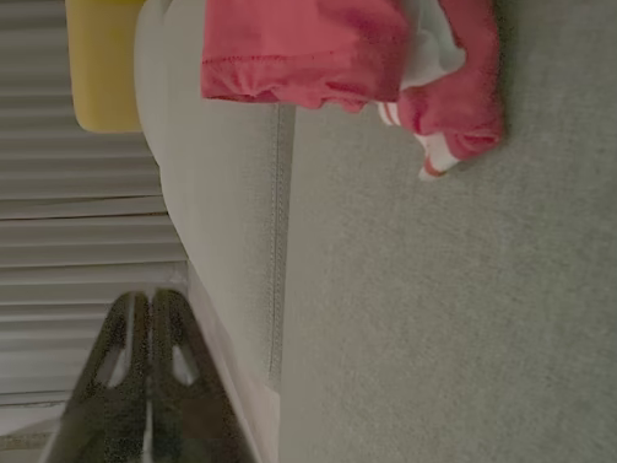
<question>What is the true 3D distance from the spot at <329, 300> to the spot at <55, 275>? Give it in centimeters. No need to be exact. Reply in plain English.</question>
<answer>My estimate is 374 centimeters.</answer>
<question>Please determine whether the spot at <546, 456> is closer to the camera than the spot at <329, 300>.</question>
<answer>Yes.</answer>
<question>More than 140 centimeters between the camera and the spot at <16, 19>?</question>
<answer>Yes.</answer>
<question>Which one is deeper in the image, the spot at <348, 446> or the spot at <55, 275>? Reply in plain English.</question>
<answer>The spot at <55, 275> sits farther back.</answer>
<question>Compare the depth of the spot at <155, 253> and the spot at <298, 57>; which is closer to the camera? Reply in plain English.</question>
<answer>That would be the spot at <298, 57>.</answer>
<question>Distance from the spot at <546, 456> to the spot at <348, 446>? Give it in centimeters. No need to be exact. Reply in plain English.</question>
<answer>Around 13 centimeters, point to point.</answer>
